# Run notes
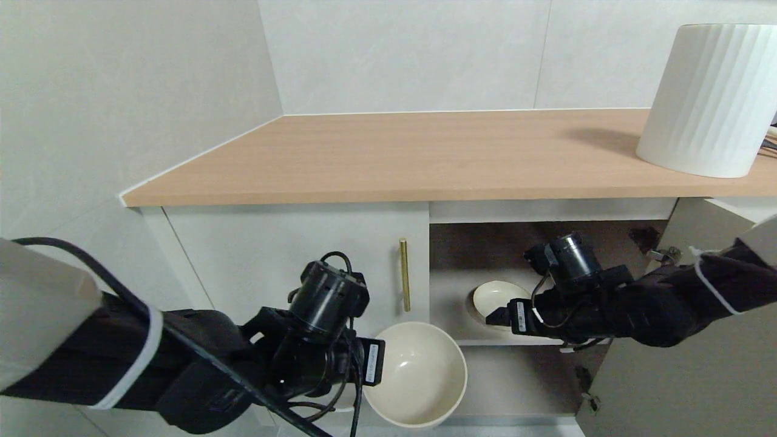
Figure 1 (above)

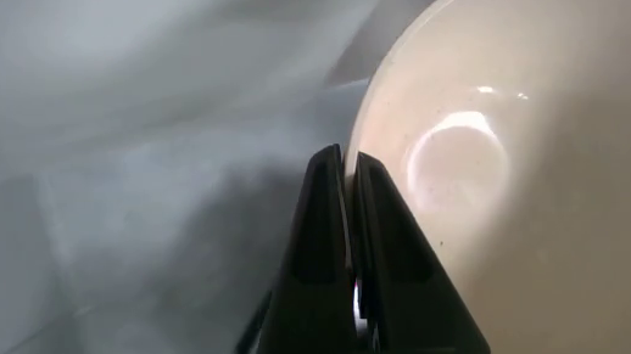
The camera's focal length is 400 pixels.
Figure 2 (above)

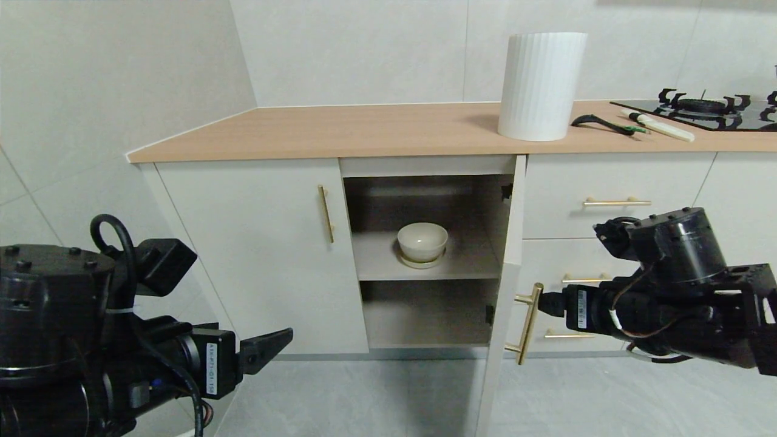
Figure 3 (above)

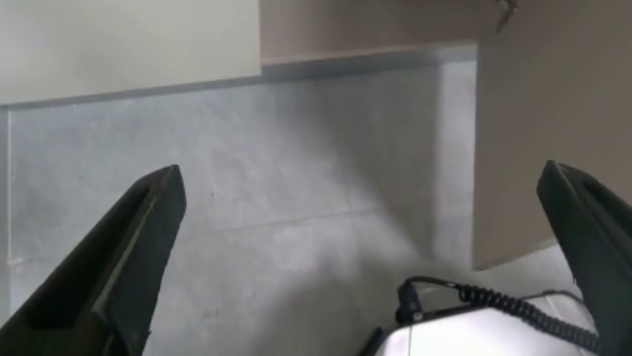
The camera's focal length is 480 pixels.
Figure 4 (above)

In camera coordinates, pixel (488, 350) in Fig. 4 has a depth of 53.5 cm.
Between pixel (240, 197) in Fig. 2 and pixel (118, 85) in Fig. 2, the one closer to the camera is pixel (118, 85) in Fig. 2.
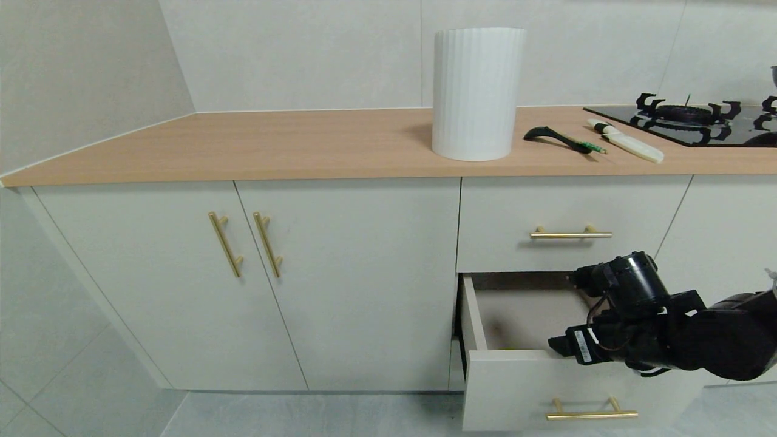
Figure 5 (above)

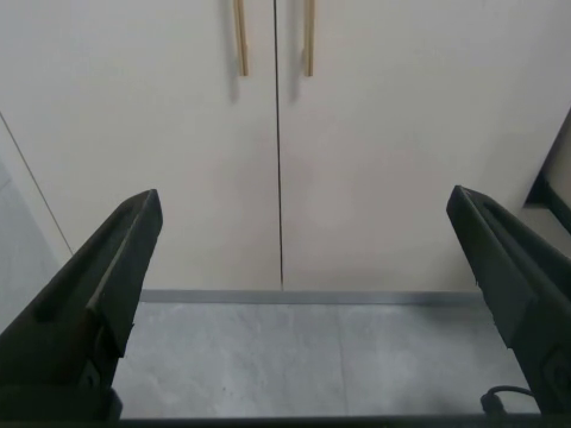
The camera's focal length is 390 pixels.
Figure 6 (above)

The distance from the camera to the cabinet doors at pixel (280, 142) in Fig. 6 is 57.4 cm.
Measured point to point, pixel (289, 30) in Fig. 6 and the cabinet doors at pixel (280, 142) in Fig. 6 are 15.5 cm apart.
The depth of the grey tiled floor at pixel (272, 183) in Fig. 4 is 84.0 cm.
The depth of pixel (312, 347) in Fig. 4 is 74.7 cm.
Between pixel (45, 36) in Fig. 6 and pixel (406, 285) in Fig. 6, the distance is 72.4 cm.
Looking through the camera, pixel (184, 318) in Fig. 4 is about 74.8 cm away.
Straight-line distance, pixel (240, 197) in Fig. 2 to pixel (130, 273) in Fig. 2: 21.1 cm.
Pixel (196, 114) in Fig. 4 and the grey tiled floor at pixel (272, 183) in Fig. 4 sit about 18.8 cm from each other.
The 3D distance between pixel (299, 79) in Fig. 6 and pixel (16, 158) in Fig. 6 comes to 44.8 cm.
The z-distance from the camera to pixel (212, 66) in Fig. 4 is 74.6 cm.
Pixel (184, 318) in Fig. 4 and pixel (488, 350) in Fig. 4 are 45.9 cm apart.
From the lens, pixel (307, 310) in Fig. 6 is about 87.8 cm away.
